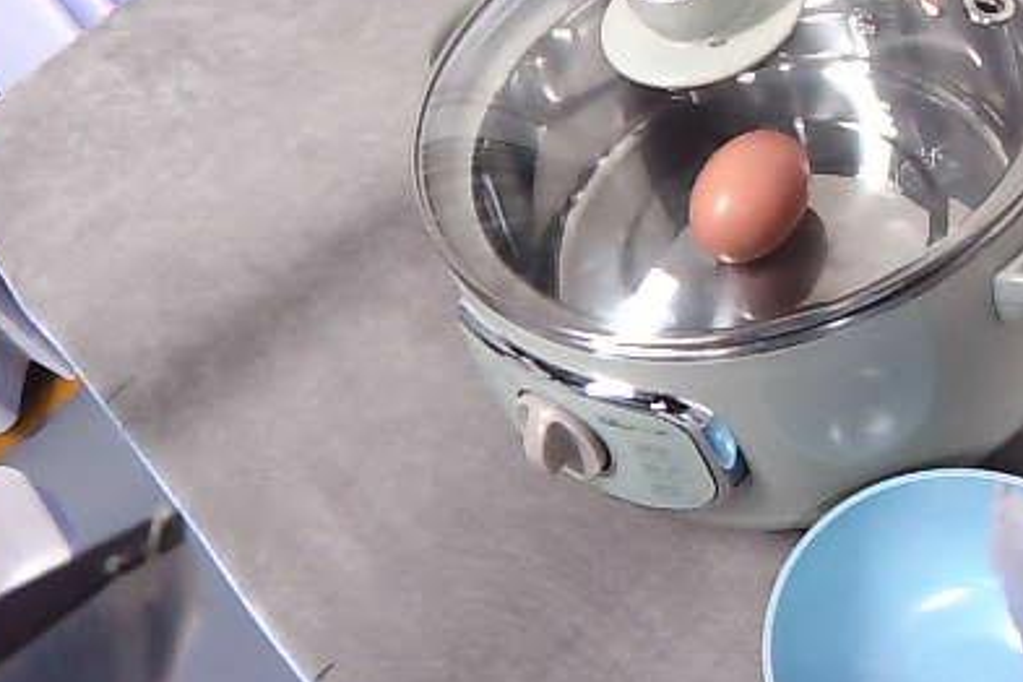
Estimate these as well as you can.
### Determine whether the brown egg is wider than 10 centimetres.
Nope

